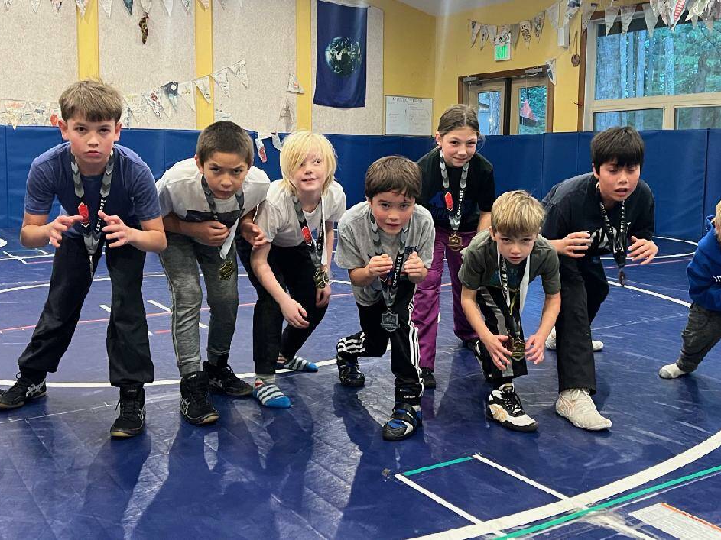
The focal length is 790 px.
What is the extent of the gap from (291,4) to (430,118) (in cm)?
351

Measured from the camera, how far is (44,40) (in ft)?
34.6

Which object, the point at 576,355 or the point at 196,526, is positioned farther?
the point at 576,355

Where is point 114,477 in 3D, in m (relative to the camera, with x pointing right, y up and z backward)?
(-0.78, -0.66, -2.49)

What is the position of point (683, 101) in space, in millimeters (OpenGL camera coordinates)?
(4388, 2290, -10953)

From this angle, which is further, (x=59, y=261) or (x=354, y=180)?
(x=354, y=180)

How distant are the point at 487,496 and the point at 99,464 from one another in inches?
49.7

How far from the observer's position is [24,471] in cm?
251

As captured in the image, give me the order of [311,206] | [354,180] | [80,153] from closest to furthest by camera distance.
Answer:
[80,153] < [311,206] < [354,180]

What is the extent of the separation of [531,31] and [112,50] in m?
6.42

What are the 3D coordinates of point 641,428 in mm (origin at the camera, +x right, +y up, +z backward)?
(1057, -598, -3020)

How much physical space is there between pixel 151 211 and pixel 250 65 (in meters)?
10.0

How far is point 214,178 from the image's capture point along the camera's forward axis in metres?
3.00

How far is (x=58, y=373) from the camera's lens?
12.0 ft

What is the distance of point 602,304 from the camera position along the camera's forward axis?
549cm

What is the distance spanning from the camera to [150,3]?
11.3 m

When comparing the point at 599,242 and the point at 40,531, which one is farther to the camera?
the point at 599,242

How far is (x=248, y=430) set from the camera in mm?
2959

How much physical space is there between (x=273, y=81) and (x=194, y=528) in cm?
1132

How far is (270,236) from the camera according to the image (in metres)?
3.27

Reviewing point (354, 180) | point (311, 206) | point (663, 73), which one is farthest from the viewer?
point (354, 180)

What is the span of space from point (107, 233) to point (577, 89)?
1052 cm

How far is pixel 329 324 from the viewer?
15.7ft
